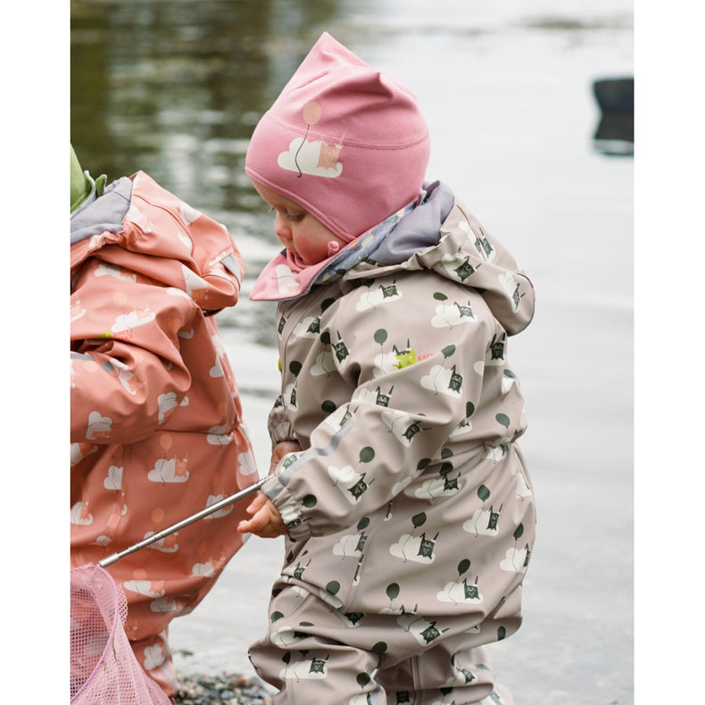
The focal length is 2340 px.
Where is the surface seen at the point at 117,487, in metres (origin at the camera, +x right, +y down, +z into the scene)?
(-0.52, 0.30, 5.15)

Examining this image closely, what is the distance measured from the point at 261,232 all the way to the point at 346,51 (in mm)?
9527

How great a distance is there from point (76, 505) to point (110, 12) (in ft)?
112

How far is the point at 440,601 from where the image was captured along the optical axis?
4722mm

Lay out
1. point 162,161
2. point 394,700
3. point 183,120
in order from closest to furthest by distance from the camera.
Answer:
point 394,700 < point 162,161 < point 183,120

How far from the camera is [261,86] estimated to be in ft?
82.4

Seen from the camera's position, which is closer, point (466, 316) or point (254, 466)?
point (466, 316)

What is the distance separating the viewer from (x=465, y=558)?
4777mm

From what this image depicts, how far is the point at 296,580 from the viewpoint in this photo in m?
4.81

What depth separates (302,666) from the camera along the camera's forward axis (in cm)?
471

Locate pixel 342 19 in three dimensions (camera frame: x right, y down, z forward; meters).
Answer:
(-0.16, -5.24, 36.79)

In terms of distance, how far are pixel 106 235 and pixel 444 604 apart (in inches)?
40.7

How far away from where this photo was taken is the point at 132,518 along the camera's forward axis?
514cm

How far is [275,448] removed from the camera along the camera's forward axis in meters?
5.15

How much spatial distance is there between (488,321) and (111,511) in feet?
3.50

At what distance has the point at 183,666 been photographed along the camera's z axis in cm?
621

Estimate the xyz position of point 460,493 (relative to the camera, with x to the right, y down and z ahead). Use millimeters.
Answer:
(220, 286, 4753)

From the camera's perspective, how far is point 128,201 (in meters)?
5.17

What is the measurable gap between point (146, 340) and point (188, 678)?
5.12ft

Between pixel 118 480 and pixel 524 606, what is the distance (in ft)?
6.88

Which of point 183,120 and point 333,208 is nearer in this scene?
point 333,208

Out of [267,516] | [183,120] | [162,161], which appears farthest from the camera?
[183,120]
